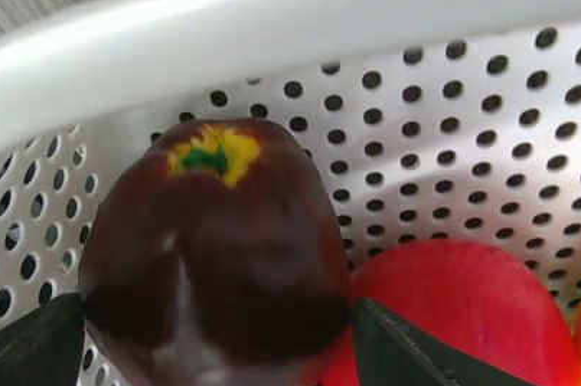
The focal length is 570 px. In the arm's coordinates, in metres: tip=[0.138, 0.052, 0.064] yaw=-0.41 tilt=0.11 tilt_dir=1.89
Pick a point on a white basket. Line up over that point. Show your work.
White basket: pixel (534, 138)
Spot straight below the gripper: (216, 306)
Gap right in the image: about 0.087 m
Gap up in the image: about 0.025 m
Image right, in the arm's axes = (cos(yaw), sin(yaw)) = (cos(-0.41), sin(-0.41)) = (0.917, -0.399)
Image up, in the arm's axes = (-sin(yaw), cos(yaw)) = (0.399, 0.917)
Move = gap right * image right + gap up * image up = 0.087 * (0.917, -0.399) + 0.025 * (0.399, 0.917) = (0.090, -0.012) m
New position = tip + move = (0.138, 0.052) + (0.090, -0.012) = (0.228, 0.040) m
Distance to move = sqrt(0.090^2 + (-0.012)^2) = 0.091 m
Lined up already (within 0.02 m)? 0.091 >= 0.02, so no
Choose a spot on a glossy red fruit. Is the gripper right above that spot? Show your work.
Glossy red fruit: pixel (214, 275)
Spot straight below the gripper: (216, 306)
Gap right in the image: about 0.000 m
Gap up in the image: about 0.022 m
Image right, in the arm's axes = (cos(yaw), sin(yaw)) = (cos(-0.41), sin(-0.41)) = (0.917, -0.399)
Image up, in the arm's axes = (-sin(yaw), cos(yaw)) = (0.399, 0.917)
Move = gap right * image right + gap up * image up = 0.000 * (0.917, -0.399) + 0.022 * (0.399, 0.917) = (0.009, 0.020) m
New position = tip + move = (0.138, 0.052) + (0.009, 0.020) = (0.147, 0.072) m
Distance to move = sqrt(0.009^2 + 0.020^2) = 0.022 m
Lined up (within 0.02 m)? 0.022 >= 0.02, so no
